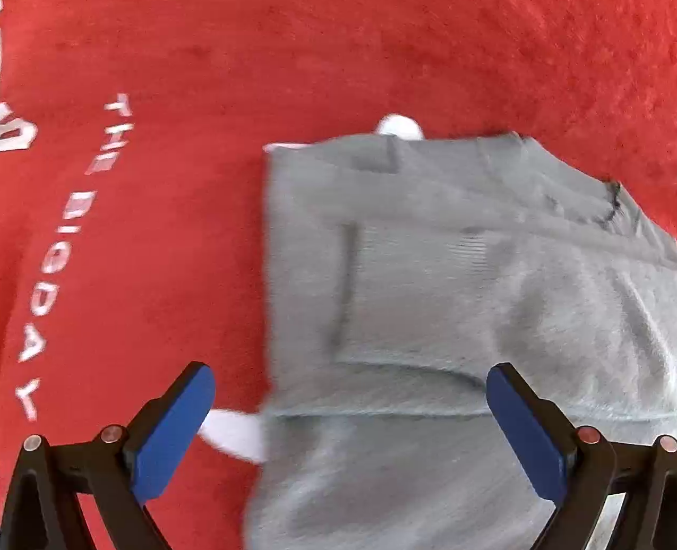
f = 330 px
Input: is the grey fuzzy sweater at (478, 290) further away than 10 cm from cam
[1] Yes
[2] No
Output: [1]
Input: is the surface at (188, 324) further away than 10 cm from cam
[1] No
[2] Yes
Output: [2]
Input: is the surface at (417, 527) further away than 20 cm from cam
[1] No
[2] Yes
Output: [1]
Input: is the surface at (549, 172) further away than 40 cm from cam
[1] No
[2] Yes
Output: [1]
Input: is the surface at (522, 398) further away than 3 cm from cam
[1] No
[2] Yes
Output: [2]
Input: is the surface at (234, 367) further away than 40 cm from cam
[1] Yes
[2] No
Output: [2]
